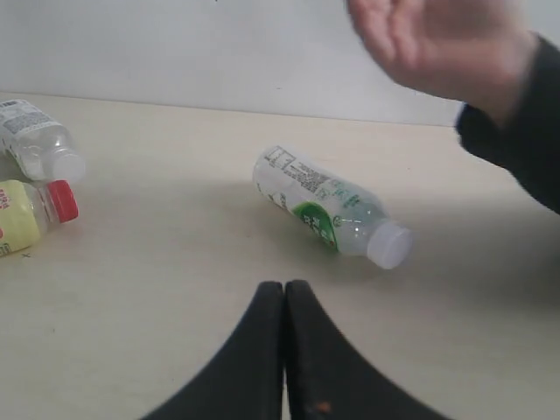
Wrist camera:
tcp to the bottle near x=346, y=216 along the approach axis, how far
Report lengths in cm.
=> 22.6 centimetres forward.
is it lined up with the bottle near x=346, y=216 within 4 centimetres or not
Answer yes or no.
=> No
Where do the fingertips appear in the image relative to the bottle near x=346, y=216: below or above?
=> The fingertips appear below the bottle near x=346, y=216 in the image.
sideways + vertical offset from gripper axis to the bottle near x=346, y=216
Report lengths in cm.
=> You'd move 5.8 centimetres right and 6.8 centimetres down.
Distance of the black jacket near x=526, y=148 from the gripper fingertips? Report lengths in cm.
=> Distance is 25.9 centimetres.
